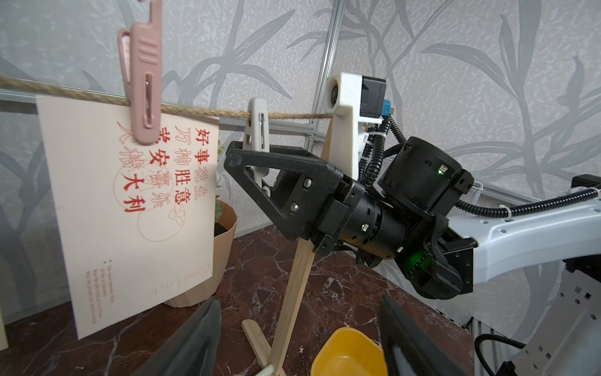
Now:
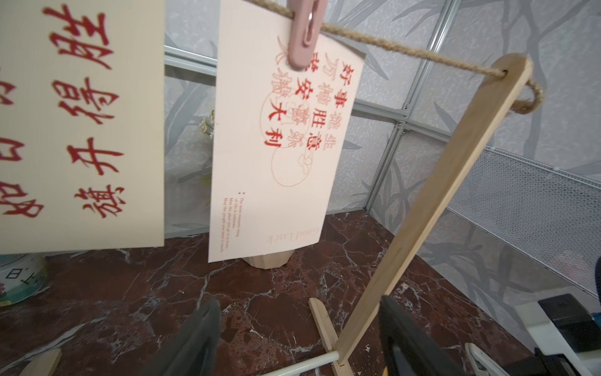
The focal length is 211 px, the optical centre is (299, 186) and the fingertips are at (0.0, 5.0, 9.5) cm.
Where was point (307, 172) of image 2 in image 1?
[182, 223]
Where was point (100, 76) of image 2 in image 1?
out of view
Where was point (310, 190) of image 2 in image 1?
[189, 236]
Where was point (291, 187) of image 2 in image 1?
[166, 240]
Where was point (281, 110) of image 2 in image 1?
[137, 179]
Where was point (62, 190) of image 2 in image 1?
out of view
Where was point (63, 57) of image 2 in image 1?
out of view
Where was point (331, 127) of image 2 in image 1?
[198, 180]
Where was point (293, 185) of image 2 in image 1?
[168, 238]
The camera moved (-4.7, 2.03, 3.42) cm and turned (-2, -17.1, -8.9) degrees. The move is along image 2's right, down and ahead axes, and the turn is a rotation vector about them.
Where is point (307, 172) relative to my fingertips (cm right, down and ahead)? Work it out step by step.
Same point in image 1: (182, 223)
Lens distortion: small
Corrected for the turn = (182, 223) rotated by (2, 17.1, 8.9) degrees = (251, 200)
Shift in x = 251 - 307 = -56 px
Pixels from centre = 251 - 299 = -48 px
Depth = (focal length * move right - pixels from centre * move ahead) / shift = (211 * (-4.7) - (-48) * 3.42) / (-56) = (-991.7 - (-164.16)) / (-56) = -827.54 / (-56) = 14.8 cm
Right of the camera = (x - centre x) * depth / focal length = (307 - 299) * 14.8 / 211 = 0.6 cm
Down from the camera = (y - centre y) * depth / focal length = (172 - 186) * 14.8 / 211 = -1.0 cm
Offset = (right, down, depth) - fingertips = (0.6, -1.0, 14.8) - (0.0, 5.0, 9.5) = (0.6, -6.0, 5.3) cm
Would the fingertips close on that exact spot? no
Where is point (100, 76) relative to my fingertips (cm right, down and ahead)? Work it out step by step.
Same point in image 1: out of view, so can't triangulate
Depth ≈ 9.3 cm
Right of the camera ≈ -8.9 cm
Down from the camera ≈ -4.6 cm
Offset = (right, down, depth) - fingertips = (-8.9, -4.6, 9.3) - (0.0, 5.0, 9.5) = (-8.9, -9.6, -0.2) cm
Would the fingertips close on that exact spot? no
